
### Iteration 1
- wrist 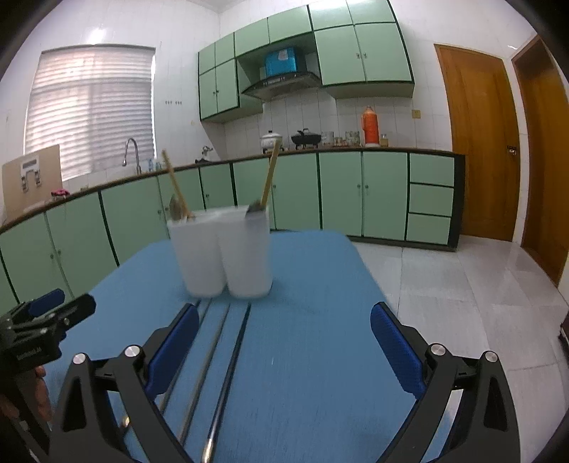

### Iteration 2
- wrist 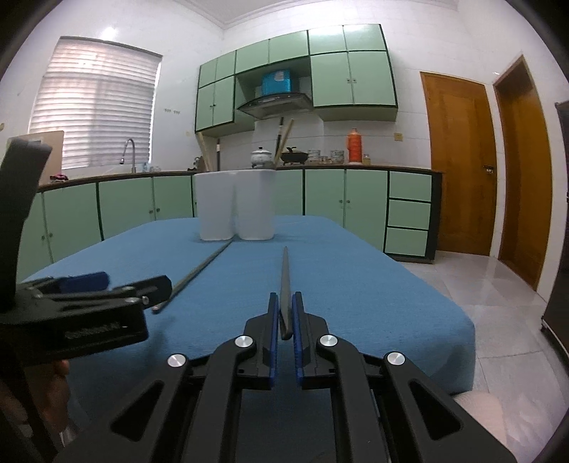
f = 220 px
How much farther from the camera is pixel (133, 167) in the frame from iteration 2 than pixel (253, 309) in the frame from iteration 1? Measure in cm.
133.4 centimetres.

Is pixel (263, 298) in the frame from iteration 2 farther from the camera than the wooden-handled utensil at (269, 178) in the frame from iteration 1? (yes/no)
No.

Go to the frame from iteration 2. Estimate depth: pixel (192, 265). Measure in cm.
~25.5 centimetres.

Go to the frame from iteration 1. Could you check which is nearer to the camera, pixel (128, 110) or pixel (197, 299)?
Pixel (197, 299).

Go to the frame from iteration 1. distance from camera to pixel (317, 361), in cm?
~19.7 centimetres.

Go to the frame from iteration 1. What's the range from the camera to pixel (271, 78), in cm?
~165.7 centimetres.

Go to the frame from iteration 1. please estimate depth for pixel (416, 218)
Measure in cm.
~147.3 centimetres.

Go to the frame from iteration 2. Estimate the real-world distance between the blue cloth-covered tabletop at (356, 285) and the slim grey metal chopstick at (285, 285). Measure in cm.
~8.1 centimetres.

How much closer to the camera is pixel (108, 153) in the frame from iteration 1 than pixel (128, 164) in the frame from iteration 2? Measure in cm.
24.6 centimetres.

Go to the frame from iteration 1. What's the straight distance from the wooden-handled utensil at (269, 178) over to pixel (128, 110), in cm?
~227.6 centimetres.

